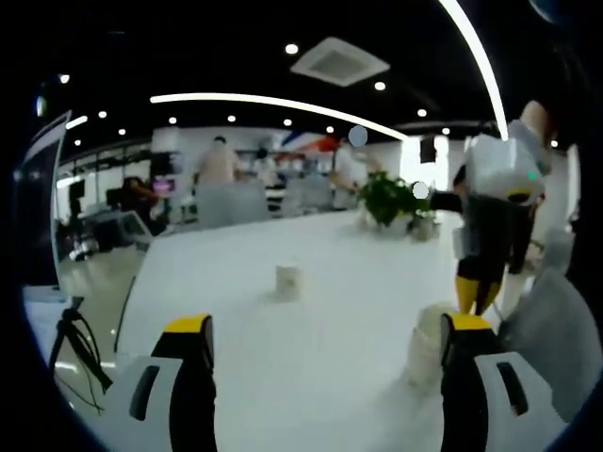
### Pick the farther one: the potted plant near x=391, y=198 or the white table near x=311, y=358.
the potted plant

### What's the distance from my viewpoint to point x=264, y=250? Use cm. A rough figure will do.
70 cm

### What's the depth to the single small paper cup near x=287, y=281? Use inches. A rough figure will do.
16 in

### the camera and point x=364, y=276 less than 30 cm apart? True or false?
false

